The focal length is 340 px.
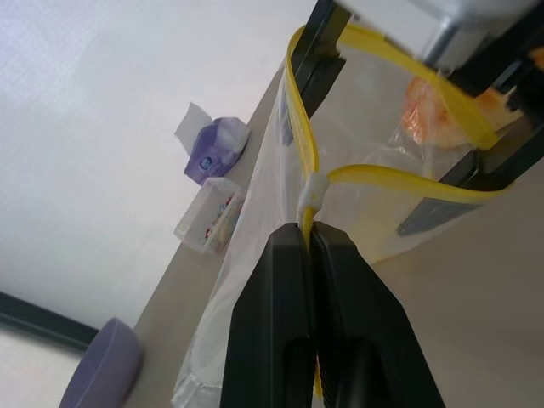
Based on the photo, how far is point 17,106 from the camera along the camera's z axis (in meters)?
0.680

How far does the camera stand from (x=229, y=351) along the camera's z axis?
62mm

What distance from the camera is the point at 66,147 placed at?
0.720 m

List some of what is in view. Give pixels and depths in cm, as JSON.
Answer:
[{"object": "orange snack", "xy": [428, 107], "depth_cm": 22.0}]

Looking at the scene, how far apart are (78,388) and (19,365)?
315 mm

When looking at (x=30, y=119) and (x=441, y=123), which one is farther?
(x=30, y=119)

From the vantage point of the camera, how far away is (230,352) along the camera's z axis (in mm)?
62

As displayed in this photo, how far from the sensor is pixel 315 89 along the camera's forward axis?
0.478ft

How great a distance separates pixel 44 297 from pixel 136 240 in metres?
0.224

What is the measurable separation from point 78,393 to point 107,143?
0.507 metres

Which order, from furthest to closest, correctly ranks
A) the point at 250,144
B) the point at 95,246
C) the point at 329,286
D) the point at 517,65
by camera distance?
1. the point at 95,246
2. the point at 250,144
3. the point at 517,65
4. the point at 329,286

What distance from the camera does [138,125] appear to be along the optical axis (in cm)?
77.3

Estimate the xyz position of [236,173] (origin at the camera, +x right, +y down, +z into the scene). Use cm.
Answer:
(-6.0, -5.3, 57.3)

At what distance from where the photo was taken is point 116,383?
1.353 ft

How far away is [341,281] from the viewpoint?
67mm

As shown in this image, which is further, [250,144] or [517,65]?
[250,144]

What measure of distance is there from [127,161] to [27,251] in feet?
0.928

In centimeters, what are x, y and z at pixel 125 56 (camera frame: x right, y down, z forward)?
(-32.8, -33.4, 74.6)
